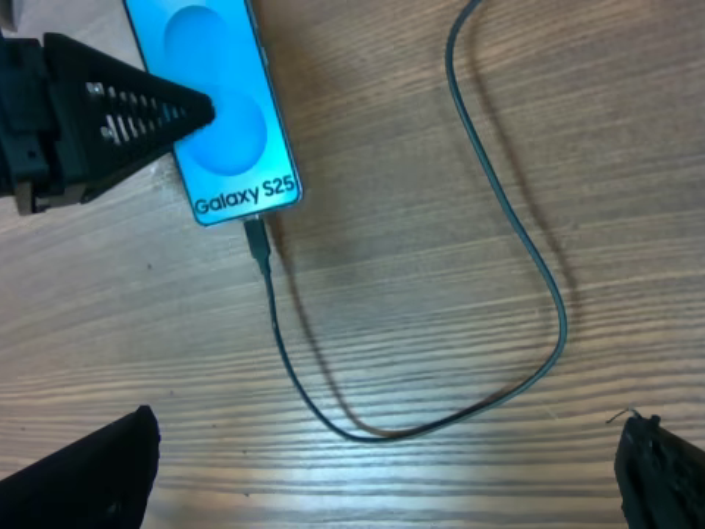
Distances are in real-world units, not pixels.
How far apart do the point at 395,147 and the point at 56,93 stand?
159mm

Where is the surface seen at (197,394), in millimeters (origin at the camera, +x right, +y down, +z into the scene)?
(-116, 98, 369)

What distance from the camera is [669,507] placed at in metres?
0.08

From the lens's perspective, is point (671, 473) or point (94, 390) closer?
point (671, 473)

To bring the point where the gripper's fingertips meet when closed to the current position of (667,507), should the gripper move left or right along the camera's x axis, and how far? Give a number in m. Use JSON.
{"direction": "right", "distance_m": 0.046}

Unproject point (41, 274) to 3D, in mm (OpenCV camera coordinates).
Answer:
(-249, 8, 402)

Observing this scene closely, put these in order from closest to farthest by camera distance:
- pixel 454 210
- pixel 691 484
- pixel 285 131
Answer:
pixel 691 484 < pixel 454 210 < pixel 285 131

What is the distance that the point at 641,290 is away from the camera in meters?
0.23

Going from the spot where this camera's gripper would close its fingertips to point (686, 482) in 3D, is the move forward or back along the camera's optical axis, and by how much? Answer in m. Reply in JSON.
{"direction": "back", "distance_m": 0.025}

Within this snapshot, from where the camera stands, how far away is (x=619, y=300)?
23.4cm

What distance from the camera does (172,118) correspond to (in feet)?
0.89

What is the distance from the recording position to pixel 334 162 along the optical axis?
277 mm

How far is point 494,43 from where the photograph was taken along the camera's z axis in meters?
0.23

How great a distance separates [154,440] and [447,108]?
20.7 centimetres

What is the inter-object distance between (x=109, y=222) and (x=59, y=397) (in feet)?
0.60

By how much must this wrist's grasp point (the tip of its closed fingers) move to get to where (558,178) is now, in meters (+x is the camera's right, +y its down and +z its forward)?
(0.097, -0.078, 0.137)

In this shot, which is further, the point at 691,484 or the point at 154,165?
the point at 154,165

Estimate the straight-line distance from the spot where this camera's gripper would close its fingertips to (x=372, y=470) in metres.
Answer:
0.25

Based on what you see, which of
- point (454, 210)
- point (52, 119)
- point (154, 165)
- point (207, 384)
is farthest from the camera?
point (207, 384)

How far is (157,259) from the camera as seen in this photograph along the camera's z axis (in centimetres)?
34.9

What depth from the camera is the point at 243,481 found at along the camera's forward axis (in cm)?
37.5

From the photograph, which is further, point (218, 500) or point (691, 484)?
point (218, 500)

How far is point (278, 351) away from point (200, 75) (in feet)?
0.58

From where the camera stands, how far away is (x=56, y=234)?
0.38 metres

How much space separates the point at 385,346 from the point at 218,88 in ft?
0.59

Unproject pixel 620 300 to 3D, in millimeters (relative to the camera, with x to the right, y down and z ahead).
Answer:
(138, 18, 234)

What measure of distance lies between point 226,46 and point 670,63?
0.738 feet
